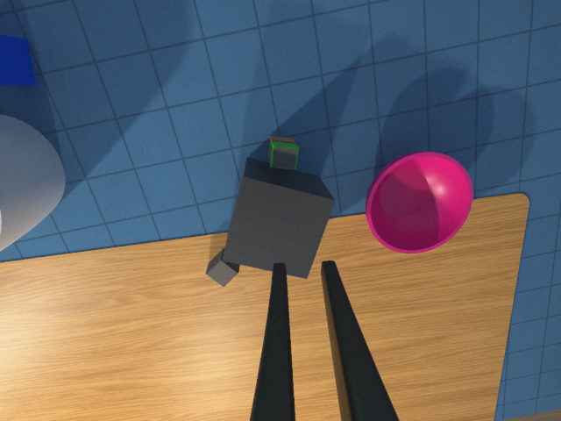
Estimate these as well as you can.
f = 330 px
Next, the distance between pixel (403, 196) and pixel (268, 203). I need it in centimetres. 13 centimetres
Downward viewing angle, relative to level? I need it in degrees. 69°
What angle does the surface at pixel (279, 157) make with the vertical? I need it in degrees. 90°
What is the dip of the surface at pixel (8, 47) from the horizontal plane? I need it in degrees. 90°
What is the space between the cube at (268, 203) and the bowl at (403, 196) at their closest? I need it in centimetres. 3 centimetres
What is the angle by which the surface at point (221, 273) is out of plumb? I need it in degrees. 90°
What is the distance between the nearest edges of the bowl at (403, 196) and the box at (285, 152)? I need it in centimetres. 6 centimetres
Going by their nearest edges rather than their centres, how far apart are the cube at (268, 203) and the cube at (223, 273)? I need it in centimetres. 2 centimetres
